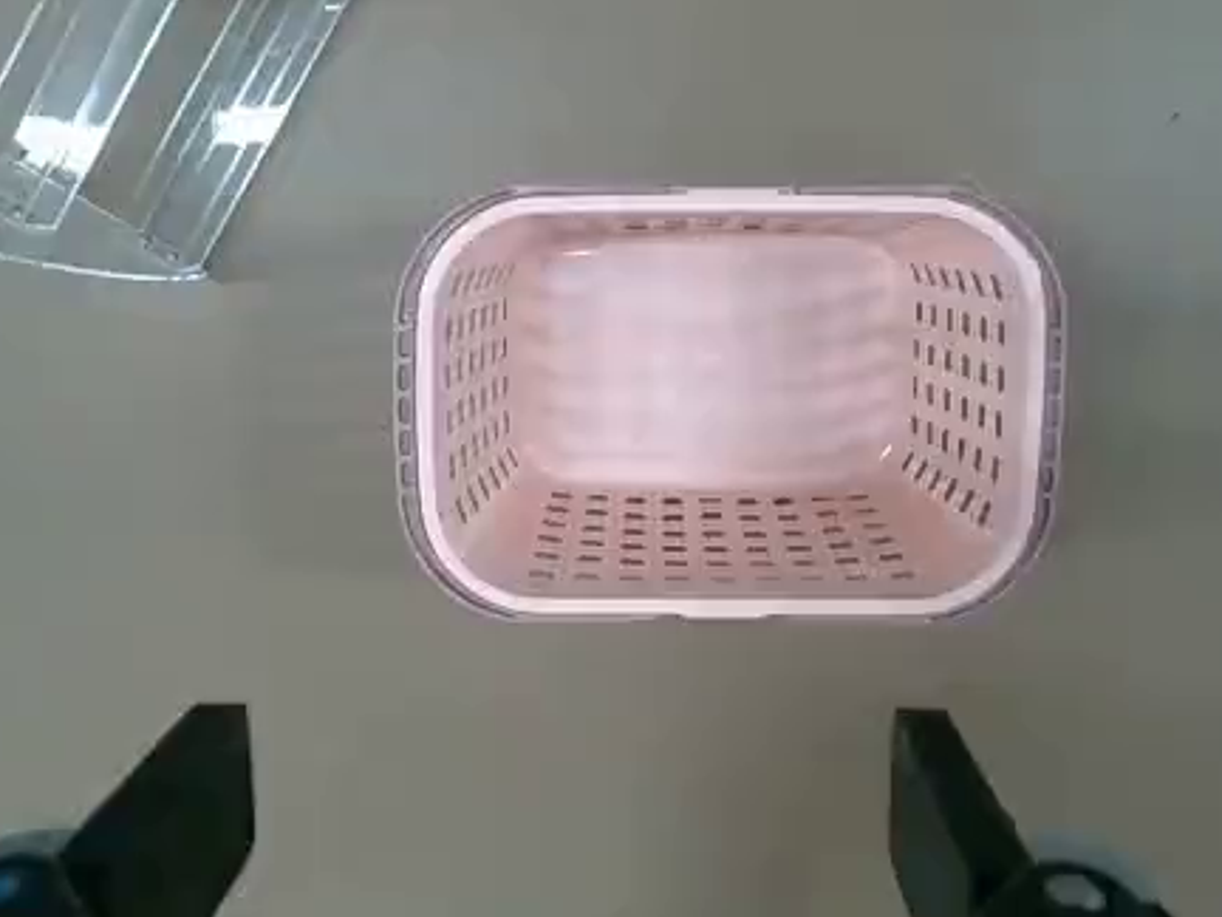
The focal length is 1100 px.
how long is the pink basket actually, not in the image
Give it in m. No need to be exact. Answer in JSON.
Answer:
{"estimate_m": 0.30}
The pink basket width? Give it in m. No need to be exact. Answer in JSON.
Answer:
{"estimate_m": 0.20}
What's the depth to the pink basket? Give it in m. No need to be exact. Answer in JSON.
Answer:
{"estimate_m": 0.67}
